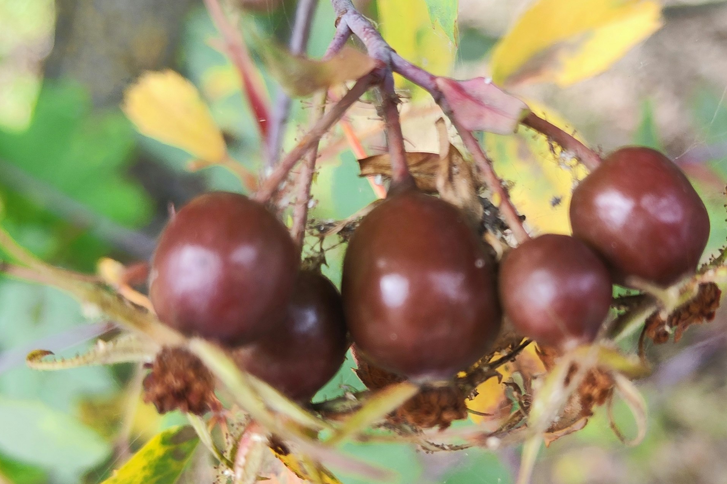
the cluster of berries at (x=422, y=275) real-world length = 3.7cm
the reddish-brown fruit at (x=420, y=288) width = 1.0cm
